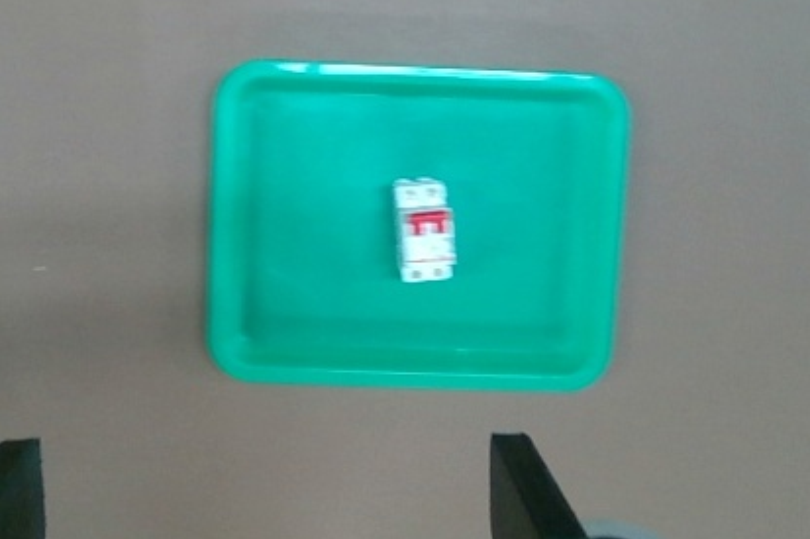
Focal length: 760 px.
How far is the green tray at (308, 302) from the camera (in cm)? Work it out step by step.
Actual span ≈ 33.0 cm
Edge pixels: (212, 219), (620, 234)
Span in pixels = √((620 - 212)² + (234 - 219)²) = 408 px
Distance from the camera = focal length × actual span / span in pixels = 760 × 33.0 / 408 = 61.5 cm
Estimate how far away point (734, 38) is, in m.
0.627
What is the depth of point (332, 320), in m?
0.649
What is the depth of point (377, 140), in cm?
63.4
